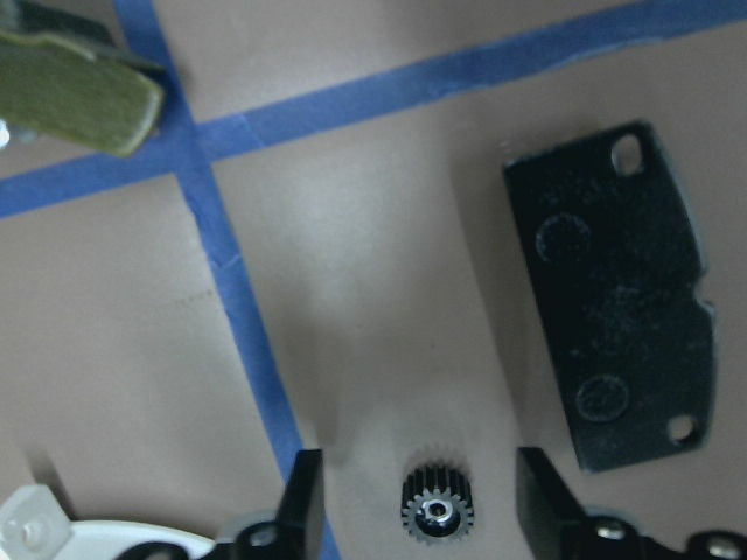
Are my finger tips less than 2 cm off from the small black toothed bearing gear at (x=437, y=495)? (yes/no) Yes.
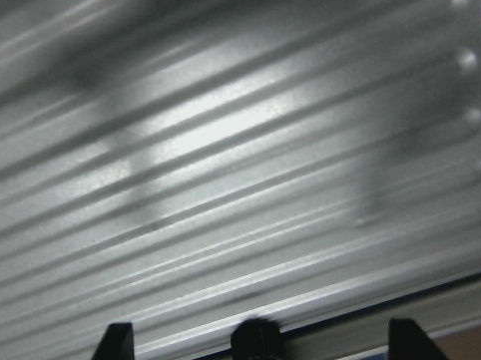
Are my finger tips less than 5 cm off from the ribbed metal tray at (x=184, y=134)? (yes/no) No.
